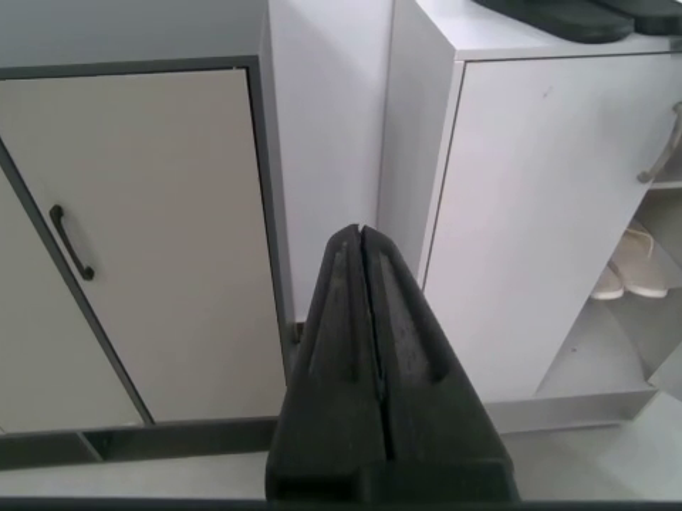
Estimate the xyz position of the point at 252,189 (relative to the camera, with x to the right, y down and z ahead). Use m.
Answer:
(-0.088, -0.065, 0.460)

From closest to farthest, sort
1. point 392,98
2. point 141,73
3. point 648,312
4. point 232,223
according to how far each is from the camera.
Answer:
point 141,73 → point 232,223 → point 392,98 → point 648,312

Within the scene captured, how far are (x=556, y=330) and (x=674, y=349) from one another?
24.5 centimetres

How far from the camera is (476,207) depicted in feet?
1.64

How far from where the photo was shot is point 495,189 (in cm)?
48.5

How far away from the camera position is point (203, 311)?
0.57m

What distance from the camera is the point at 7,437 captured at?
73.8 centimetres

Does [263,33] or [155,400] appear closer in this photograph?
[263,33]

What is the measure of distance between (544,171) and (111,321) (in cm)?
52.7

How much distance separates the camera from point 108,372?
2.070 ft

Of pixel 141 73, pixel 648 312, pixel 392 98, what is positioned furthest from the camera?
pixel 648 312

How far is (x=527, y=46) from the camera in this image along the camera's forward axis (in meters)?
0.39

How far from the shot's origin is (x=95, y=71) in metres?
0.37

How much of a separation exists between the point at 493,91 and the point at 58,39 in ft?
1.29

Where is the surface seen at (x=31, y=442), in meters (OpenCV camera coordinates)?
(-0.516, 0.312, 0.747)

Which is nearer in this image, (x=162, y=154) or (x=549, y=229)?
(x=162, y=154)

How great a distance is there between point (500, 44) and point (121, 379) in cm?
62.3

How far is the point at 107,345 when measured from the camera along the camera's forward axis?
0.59 metres

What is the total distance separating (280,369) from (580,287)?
0.42 metres

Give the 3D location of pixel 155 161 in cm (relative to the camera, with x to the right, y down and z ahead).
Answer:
(-17.3, -8.8, 42.8)

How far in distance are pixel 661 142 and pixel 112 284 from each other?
0.60 m

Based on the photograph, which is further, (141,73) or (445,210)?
(445,210)

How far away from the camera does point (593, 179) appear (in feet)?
1.60
